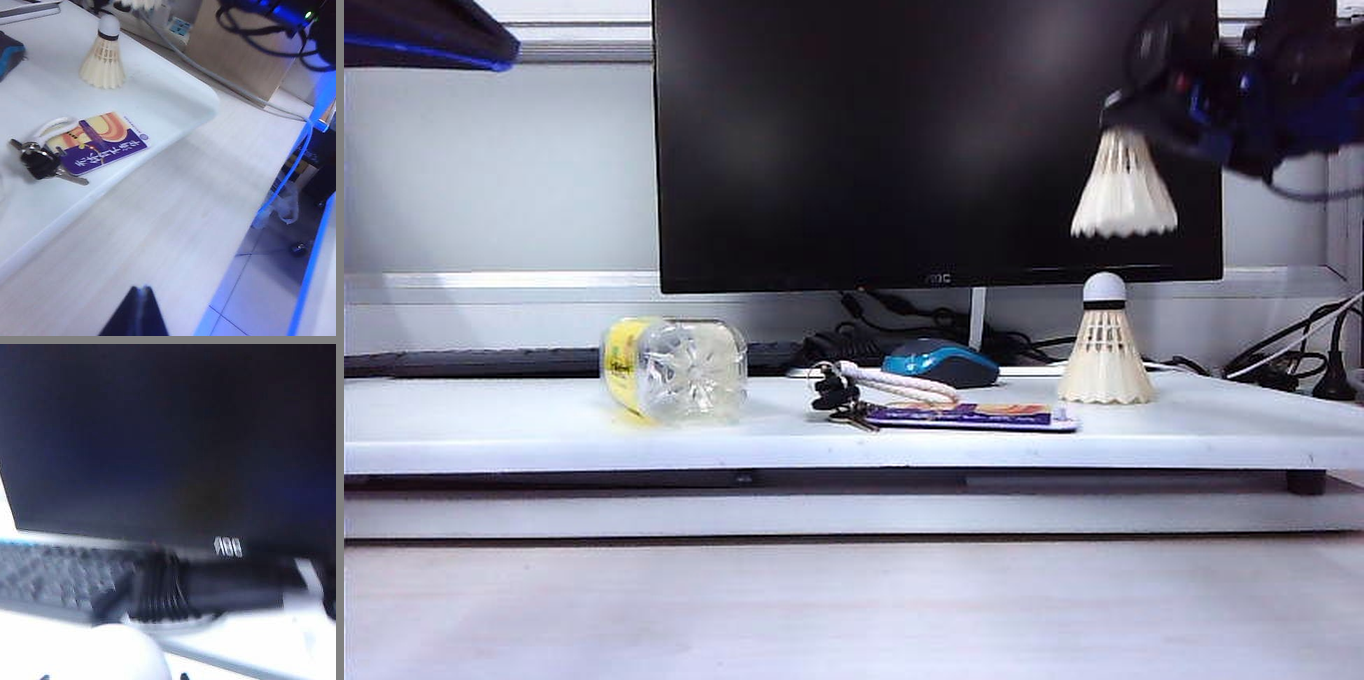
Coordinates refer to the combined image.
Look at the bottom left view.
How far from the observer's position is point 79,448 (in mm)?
406

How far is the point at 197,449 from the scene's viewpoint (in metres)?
0.34

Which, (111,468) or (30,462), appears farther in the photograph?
(30,462)

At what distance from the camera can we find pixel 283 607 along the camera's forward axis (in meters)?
0.42

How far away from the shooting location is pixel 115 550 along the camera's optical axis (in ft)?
1.83

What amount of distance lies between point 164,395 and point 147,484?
78mm

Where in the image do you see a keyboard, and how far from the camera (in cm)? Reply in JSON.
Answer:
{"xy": [5, 574], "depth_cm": 55.7}

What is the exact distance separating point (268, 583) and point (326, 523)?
0.12m

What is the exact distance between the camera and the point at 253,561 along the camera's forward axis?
0.44 meters

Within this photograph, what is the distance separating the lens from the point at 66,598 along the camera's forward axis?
465 mm

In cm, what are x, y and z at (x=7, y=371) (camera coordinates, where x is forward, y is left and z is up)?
(41.6, 14.8, 13.0)

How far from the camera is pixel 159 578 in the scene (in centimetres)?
44.6

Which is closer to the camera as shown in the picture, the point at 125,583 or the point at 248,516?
the point at 248,516

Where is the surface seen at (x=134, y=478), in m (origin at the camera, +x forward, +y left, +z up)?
(0.384, 0.028, 0.028)

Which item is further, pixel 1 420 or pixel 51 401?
pixel 1 420

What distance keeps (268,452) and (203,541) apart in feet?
0.32

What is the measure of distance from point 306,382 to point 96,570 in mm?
323

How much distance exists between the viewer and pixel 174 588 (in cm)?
42.8
